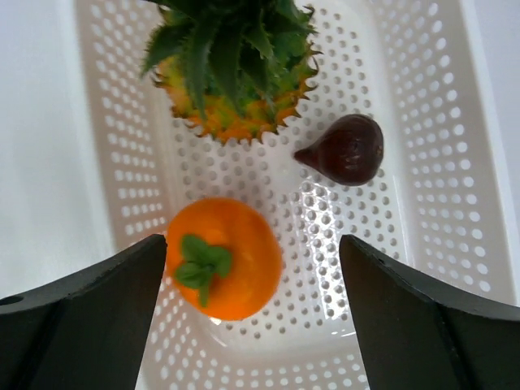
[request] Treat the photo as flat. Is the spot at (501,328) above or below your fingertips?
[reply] below
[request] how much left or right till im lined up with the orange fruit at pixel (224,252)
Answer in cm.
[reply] left 1.7
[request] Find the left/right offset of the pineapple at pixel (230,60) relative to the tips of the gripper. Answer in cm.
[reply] left 0.6
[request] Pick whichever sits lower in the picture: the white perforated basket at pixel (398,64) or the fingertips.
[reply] the fingertips
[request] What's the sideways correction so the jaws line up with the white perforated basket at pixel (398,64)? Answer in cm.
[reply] right 11.4
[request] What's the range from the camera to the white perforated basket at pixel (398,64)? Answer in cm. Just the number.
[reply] 24.9
